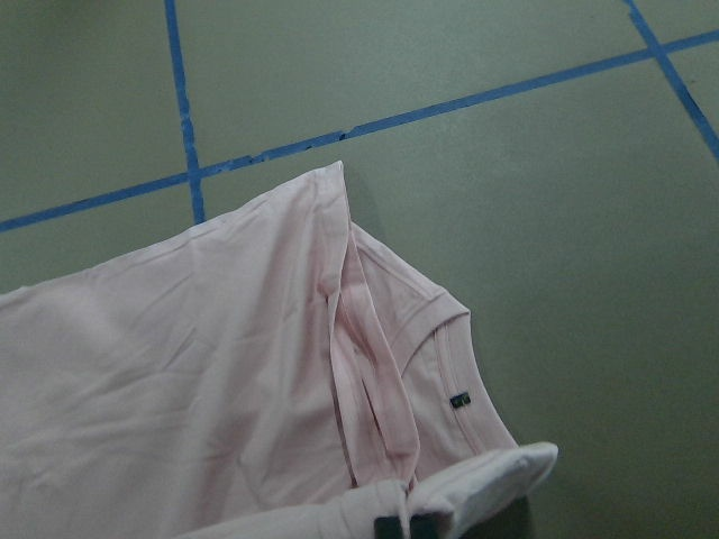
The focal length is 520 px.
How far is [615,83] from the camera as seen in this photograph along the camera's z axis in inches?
16.37

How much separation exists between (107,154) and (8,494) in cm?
26.8

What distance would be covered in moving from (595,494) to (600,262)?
0.151 meters

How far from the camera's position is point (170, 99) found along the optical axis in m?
0.459

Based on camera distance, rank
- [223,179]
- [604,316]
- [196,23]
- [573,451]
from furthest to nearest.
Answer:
1. [196,23]
2. [223,179]
3. [604,316]
4. [573,451]

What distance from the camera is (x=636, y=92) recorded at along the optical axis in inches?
16.16

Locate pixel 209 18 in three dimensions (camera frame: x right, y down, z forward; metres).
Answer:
(-0.144, -0.237, 0.494)

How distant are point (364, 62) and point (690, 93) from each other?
262mm

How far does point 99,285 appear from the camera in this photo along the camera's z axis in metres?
0.395

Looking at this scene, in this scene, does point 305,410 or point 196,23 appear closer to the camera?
point 305,410

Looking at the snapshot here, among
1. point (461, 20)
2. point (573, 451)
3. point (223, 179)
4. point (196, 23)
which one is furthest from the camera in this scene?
point (196, 23)

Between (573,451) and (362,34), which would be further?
(362,34)

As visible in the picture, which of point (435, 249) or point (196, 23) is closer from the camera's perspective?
point (435, 249)

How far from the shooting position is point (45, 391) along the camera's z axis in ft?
1.207

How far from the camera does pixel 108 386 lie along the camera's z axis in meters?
0.364

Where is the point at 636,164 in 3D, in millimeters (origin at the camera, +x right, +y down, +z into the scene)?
(205, -77, 387)

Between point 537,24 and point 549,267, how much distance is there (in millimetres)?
227

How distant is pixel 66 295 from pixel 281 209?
6.90 inches

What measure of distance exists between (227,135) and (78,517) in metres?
0.300

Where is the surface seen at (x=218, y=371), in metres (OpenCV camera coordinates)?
(-0.099, 0.072, 0.360)

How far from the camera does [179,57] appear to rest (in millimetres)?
478

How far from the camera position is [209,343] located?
36.9cm

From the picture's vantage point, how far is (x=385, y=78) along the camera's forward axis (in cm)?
44.3
